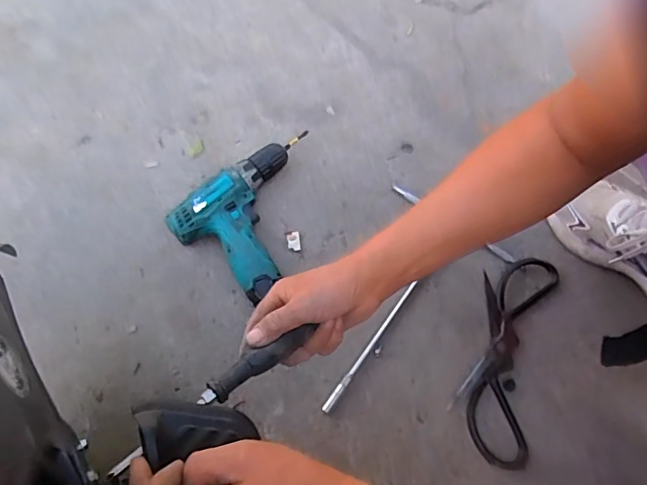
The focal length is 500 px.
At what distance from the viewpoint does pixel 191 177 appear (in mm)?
687

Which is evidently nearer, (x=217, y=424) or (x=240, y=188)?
(x=217, y=424)

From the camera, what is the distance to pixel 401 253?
0.44 m

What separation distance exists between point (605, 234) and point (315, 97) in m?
0.41

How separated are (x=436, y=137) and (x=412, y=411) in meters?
0.37

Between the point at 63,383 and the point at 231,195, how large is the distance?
31.0 centimetres

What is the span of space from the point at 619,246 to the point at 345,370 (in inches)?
13.48

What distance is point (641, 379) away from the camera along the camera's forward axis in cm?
60.5

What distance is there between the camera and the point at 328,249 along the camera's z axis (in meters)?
0.66

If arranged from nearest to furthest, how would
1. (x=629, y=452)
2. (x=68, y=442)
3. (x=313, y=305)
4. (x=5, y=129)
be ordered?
1. (x=68, y=442)
2. (x=313, y=305)
3. (x=629, y=452)
4. (x=5, y=129)

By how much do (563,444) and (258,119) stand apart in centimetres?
56.4

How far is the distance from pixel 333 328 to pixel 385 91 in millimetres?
421

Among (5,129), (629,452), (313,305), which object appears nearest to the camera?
(313,305)

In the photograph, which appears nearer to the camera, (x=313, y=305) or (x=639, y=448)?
(x=313, y=305)

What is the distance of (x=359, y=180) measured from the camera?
679 mm

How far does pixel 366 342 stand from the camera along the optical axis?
60.2 centimetres

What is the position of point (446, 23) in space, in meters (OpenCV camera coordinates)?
(0.189, -0.337, 0.779)

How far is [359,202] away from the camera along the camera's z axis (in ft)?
2.19

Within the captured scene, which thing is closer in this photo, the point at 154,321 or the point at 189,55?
the point at 154,321

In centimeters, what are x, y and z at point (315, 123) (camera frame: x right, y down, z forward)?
(-1.1, -16.9, 70.7)

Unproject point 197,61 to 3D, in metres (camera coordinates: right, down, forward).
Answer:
(-0.193, -0.276, 0.749)

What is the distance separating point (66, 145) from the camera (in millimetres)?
690

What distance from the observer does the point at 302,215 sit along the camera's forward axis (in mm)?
668
